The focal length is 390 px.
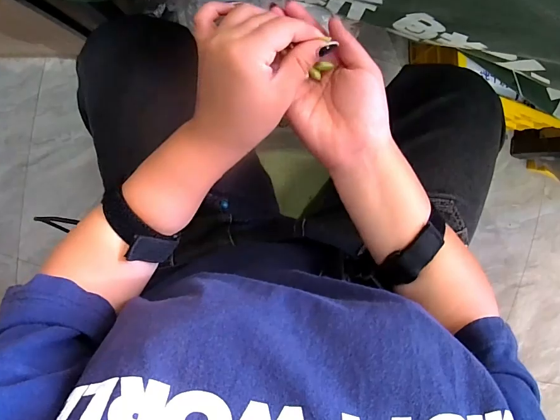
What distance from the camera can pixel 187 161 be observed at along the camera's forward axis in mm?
262

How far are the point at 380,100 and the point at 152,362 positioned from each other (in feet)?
0.728

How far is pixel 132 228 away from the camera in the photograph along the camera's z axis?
0.867ft

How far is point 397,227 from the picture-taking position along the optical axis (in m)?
0.270

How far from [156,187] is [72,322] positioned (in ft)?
0.367

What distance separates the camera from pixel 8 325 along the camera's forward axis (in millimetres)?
209

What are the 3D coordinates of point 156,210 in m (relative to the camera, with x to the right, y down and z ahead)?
(-0.086, 0.000, 0.263)

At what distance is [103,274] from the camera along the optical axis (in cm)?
25.8

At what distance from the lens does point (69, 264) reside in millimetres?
259

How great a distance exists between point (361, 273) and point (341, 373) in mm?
115

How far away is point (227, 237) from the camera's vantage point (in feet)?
1.287

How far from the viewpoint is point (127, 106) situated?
398 millimetres

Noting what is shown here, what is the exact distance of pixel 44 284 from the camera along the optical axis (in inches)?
9.13

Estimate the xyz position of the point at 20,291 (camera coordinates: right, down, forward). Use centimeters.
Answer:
(-18.4, 5.8, 22.9)

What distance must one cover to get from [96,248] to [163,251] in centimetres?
5.1

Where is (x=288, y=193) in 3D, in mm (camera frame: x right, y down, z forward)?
(13, -23, 554)

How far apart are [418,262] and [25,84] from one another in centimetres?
116.7

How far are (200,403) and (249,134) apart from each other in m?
0.169
